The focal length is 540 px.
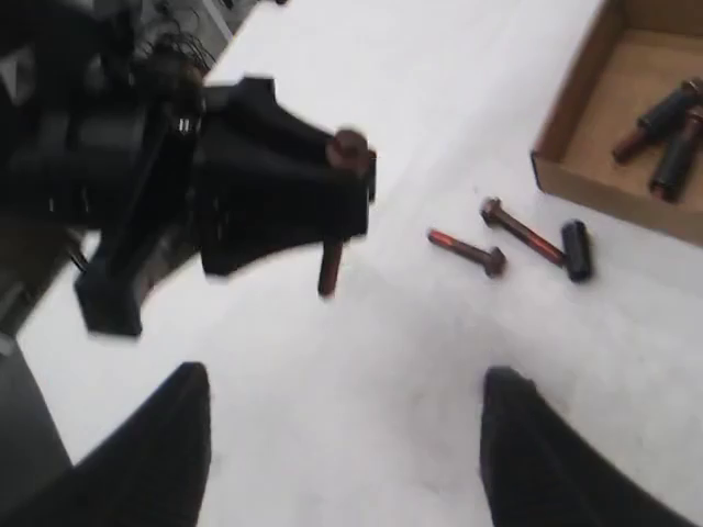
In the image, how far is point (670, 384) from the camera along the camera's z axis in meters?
0.27

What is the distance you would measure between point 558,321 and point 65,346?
0.46 meters

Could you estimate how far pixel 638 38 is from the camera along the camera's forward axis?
33.2cm

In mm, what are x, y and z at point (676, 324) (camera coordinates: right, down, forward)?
(158, 41, 271)

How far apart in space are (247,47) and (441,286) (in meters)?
0.36

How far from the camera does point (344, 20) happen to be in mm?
518

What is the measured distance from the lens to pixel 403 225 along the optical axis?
0.38 metres

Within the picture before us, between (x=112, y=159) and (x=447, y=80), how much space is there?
0.28 meters

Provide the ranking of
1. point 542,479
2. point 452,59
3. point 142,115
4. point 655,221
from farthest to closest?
point 452,59, point 655,221, point 142,115, point 542,479

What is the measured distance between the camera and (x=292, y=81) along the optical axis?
0.51 metres

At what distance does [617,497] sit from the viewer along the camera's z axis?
6.6cm

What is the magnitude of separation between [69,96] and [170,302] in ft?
1.00

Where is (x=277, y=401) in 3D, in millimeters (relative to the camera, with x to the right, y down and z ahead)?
(-56, 112, 382)

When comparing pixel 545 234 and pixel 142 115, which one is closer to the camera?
pixel 142 115

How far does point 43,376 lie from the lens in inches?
20.55

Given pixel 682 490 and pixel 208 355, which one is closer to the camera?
pixel 682 490

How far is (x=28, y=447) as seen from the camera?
49.2 cm

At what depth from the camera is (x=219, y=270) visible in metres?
0.19

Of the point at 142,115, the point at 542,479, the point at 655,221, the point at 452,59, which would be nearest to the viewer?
the point at 542,479

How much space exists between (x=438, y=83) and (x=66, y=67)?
0.28 meters

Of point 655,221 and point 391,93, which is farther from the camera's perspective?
point 391,93

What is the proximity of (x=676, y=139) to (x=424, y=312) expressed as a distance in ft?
0.57

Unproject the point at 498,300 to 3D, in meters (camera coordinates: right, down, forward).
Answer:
(0.085, 0.036, 0.327)
